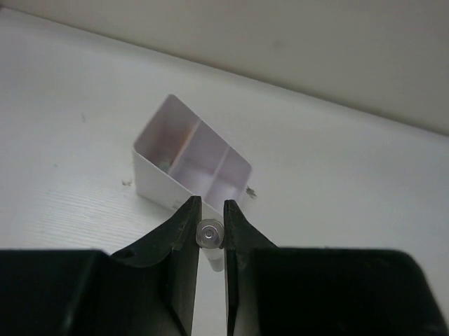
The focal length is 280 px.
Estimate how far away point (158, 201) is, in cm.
39.8
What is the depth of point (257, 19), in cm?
45.8
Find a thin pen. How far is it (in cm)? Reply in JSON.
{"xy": [209, 234], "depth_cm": 12.1}
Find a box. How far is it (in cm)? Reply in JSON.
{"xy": [158, 178], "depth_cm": 32.8}
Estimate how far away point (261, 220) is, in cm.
44.4
